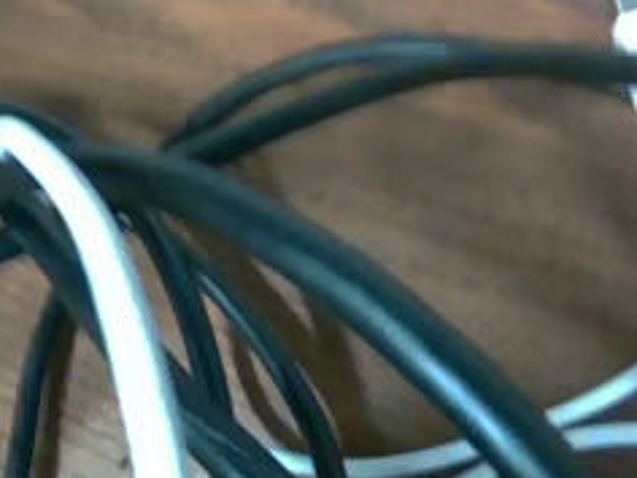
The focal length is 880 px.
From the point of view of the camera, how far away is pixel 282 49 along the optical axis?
0.171 meters

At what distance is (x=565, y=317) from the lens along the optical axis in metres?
0.147

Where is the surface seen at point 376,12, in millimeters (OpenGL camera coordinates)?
(9, 40, -170)

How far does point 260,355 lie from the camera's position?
0.475ft

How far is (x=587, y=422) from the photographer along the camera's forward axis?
0.464ft

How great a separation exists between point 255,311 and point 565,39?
6.8 centimetres

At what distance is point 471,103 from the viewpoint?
0.161 m

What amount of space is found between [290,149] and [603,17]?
54mm

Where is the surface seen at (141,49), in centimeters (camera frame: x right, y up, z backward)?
(-3.5, 3.8, -17.7)

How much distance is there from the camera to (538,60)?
0.154 meters

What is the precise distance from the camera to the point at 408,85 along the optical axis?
0.163 metres

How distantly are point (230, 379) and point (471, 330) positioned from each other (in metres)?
0.039

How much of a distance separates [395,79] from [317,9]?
22 mm

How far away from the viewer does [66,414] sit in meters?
0.154

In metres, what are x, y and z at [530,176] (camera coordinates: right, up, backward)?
(0.032, 0.009, -0.156)

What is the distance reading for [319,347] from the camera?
0.496 feet

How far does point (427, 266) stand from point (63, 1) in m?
0.095
